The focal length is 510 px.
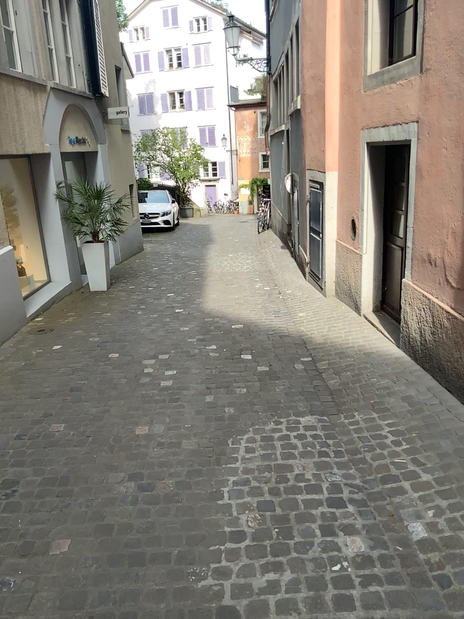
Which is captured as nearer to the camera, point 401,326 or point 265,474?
point 265,474

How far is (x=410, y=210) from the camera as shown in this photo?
3.77m

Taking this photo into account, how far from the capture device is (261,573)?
2.05 m

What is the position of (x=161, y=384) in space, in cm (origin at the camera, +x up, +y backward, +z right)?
(-62, -390, -52)

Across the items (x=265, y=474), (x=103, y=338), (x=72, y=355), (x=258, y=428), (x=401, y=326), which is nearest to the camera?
(x=265, y=474)

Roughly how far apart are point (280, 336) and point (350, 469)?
228 centimetres

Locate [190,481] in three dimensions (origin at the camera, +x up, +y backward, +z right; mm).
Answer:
(-923, -2656, -207)

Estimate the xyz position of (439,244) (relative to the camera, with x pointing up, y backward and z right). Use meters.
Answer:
(0.39, -3.38, 1.38)

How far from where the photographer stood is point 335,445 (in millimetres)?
2945

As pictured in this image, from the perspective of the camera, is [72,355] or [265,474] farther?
[72,355]

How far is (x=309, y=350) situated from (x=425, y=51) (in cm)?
242

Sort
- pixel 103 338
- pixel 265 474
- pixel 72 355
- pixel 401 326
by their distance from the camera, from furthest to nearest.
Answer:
pixel 103 338 → pixel 72 355 → pixel 401 326 → pixel 265 474

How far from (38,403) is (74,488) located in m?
1.16

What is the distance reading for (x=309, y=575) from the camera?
2.02 meters

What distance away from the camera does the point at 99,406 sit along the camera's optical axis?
11.6ft

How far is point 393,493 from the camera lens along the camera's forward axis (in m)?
2.48

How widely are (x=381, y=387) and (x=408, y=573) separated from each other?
66.5 inches

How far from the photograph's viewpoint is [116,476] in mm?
2713

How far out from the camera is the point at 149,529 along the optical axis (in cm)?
231

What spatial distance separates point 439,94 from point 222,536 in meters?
2.84

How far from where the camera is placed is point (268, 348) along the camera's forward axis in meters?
4.60

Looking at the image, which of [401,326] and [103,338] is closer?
[401,326]

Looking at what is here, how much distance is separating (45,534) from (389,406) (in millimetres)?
2136
